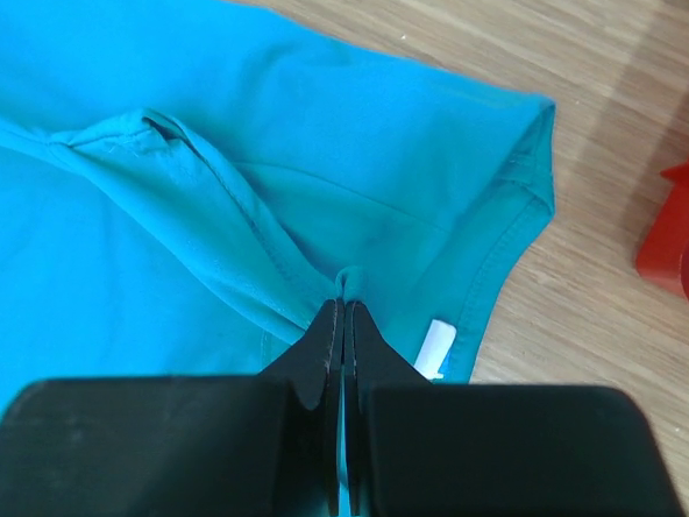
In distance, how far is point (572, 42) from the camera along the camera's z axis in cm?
20.8

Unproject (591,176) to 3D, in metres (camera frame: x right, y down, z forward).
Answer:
(0.114, -0.038, 0.207)

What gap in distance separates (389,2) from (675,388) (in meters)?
0.22

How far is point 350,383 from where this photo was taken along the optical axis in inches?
3.21

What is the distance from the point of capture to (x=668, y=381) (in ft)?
0.67

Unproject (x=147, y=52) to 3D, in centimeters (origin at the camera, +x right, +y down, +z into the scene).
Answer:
(-9.6, -10.0, 22.1)

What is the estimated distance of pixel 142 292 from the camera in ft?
0.73

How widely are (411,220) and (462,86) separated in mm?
66

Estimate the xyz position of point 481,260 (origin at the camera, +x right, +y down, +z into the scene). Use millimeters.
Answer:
(61, 1, 203)

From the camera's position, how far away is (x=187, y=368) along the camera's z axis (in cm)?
22.2

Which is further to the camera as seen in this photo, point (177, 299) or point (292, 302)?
point (177, 299)

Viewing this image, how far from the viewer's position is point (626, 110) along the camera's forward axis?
20.6cm

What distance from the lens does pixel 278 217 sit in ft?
0.69

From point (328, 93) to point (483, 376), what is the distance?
0.491ft

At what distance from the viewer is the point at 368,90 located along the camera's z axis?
20.8cm

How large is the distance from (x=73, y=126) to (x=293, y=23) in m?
0.12

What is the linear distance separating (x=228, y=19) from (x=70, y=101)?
0.287ft

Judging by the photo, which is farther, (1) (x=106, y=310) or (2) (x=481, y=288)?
(1) (x=106, y=310)

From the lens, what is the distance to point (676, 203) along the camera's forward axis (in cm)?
18.6

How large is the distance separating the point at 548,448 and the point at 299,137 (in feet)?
0.64

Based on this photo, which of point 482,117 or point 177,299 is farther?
point 177,299
